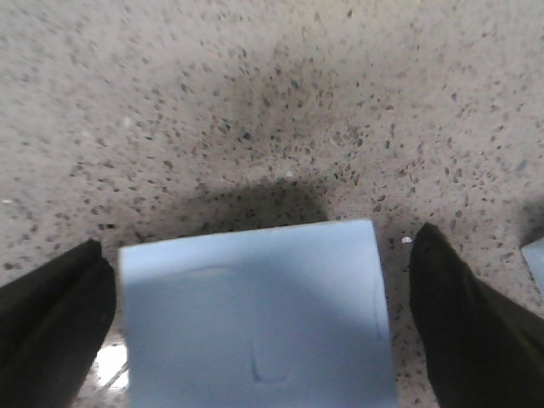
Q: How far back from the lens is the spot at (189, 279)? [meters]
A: 0.094
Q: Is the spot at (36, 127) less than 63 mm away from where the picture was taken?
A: nope
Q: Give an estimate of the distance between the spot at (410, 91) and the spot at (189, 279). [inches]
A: 4.6
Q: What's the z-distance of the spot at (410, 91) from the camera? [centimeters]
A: 16.4
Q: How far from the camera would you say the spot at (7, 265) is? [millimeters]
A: 150
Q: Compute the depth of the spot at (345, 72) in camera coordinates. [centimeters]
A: 16.4
